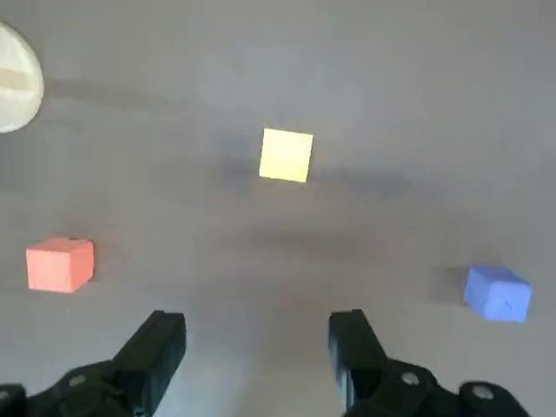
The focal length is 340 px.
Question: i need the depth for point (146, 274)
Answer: 53.3 cm

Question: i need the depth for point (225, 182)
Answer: 49.6 cm

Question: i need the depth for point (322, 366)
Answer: 56.4 cm

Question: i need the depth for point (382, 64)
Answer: 45.5 cm

